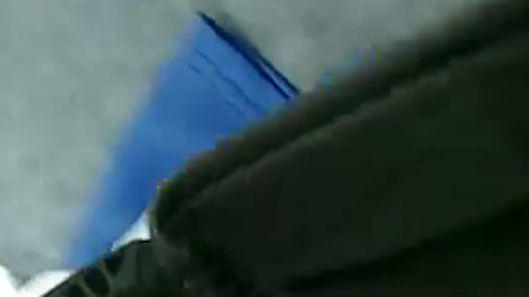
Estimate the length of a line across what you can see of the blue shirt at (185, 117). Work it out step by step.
Actual size ≈ 10.3 cm
Endpoints: (77, 225), (255, 48)
Size in the image = √((255 − 77)² + (225 − 48)²) = 251 px
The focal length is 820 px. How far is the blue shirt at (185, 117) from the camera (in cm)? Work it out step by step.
Depth = focal length × actual size ÷ size in the image = 820 × 10.3 ÷ 251 = 33.6 cm
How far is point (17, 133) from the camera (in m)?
0.36
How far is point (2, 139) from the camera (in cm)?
36.0
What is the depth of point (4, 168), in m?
0.36
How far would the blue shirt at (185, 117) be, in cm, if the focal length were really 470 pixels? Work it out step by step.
Depth = focal length × actual size ÷ size in the image = 470 × 10.3 ÷ 251 = 19.3 cm
